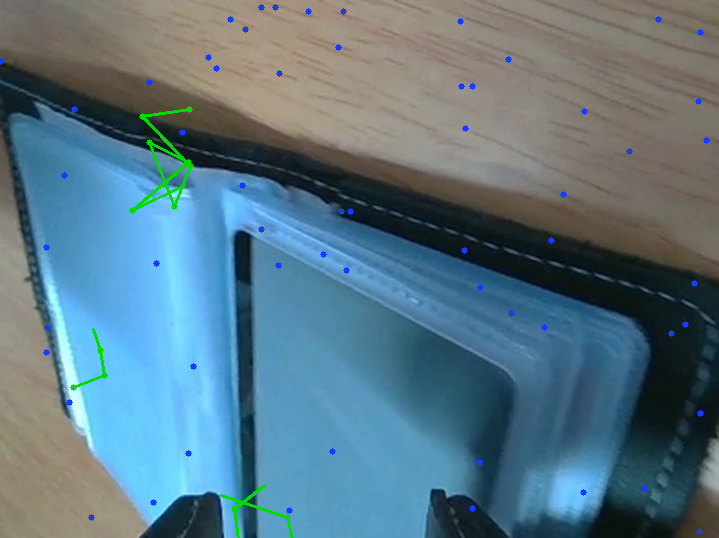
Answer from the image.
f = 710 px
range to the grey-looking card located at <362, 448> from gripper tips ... 2.0 cm
